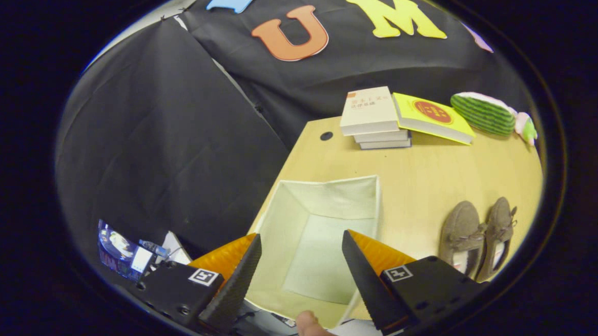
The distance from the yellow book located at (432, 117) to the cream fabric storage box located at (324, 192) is 403 millimetres.
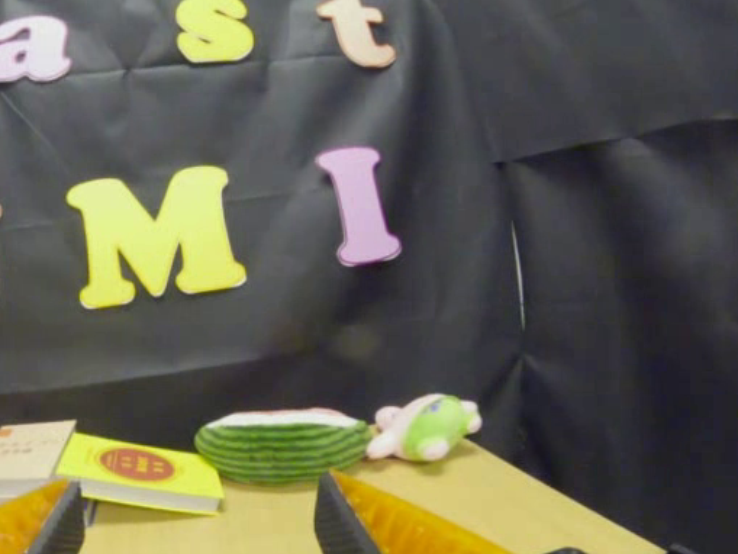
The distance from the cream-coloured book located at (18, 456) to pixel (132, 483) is 225 millimetres.
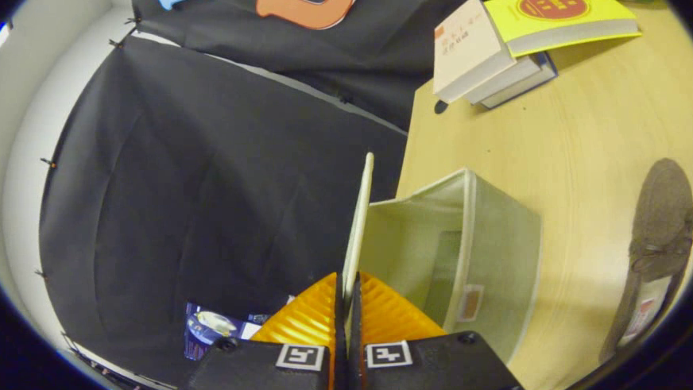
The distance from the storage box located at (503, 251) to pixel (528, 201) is 149 millimetres.
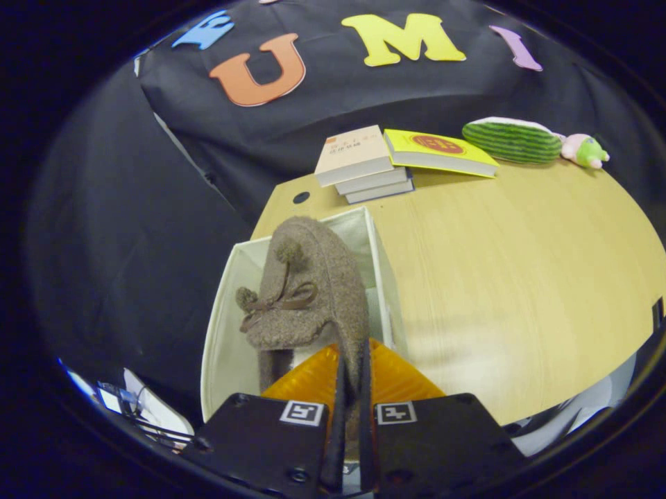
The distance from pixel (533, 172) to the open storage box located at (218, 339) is 753 millimetres.
